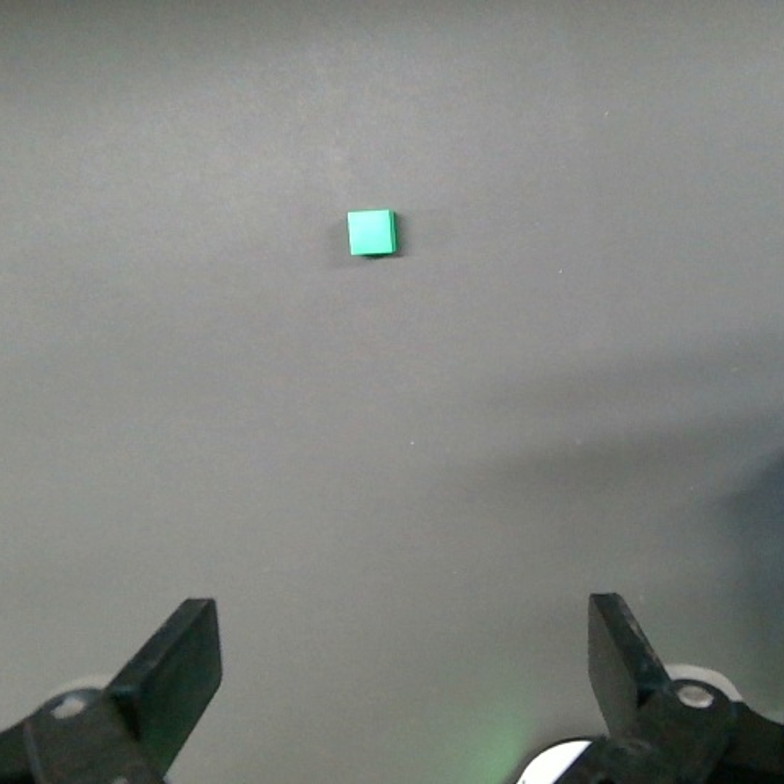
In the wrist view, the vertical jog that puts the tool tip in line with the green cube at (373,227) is 176 millimetres up.
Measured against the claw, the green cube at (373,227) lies left.
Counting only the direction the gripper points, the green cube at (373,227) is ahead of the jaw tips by 401 millimetres.
